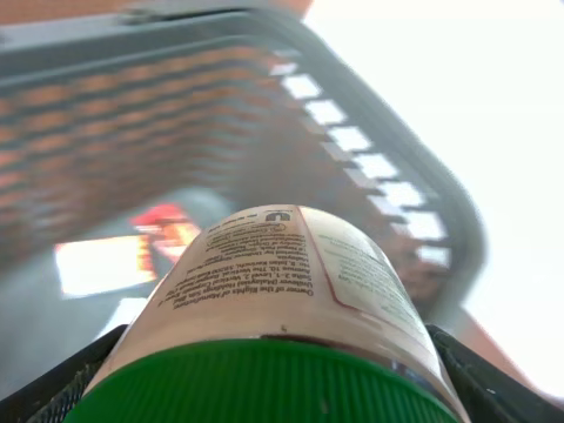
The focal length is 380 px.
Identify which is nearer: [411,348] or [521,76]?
[411,348]

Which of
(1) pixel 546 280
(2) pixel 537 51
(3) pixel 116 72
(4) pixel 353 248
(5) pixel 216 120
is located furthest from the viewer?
(1) pixel 546 280

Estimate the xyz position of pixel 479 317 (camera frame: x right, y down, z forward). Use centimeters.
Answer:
(33.5, 18.0, 65.1)

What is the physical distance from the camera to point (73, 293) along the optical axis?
0.371 meters

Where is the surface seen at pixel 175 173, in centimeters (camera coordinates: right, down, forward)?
(-12.5, -4.5, 44.4)

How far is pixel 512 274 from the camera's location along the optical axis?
23.46 inches

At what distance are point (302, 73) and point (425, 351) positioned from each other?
1.100 ft

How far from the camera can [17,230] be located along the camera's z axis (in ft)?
1.031

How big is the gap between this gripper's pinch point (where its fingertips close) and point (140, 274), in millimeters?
350

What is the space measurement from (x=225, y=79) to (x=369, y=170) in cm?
16.6

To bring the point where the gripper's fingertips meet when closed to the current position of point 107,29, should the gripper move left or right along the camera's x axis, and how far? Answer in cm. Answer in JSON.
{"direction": "left", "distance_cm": 10.9}

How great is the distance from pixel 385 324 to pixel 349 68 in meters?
0.311

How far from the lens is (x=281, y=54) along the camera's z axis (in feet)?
1.192

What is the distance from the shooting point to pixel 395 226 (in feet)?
1.201

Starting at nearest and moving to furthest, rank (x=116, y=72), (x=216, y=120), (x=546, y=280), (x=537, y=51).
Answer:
(x=116, y=72), (x=216, y=120), (x=537, y=51), (x=546, y=280)

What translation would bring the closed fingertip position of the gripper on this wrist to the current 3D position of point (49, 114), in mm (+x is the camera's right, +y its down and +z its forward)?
(-153, -99, 157)

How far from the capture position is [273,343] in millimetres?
58

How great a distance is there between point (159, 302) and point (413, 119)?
0.610 metres

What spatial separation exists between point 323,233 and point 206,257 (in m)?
0.029

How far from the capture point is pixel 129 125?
12.64 inches

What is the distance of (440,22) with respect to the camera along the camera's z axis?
54.1cm

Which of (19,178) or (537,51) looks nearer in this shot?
(19,178)

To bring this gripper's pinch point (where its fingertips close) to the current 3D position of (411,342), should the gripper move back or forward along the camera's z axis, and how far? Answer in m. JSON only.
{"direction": "back", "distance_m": 0.025}

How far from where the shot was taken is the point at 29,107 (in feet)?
0.776

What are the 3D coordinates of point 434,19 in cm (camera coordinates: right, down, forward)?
(21.6, -27.3, 54.4)

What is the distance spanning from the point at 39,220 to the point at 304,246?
12.75 inches
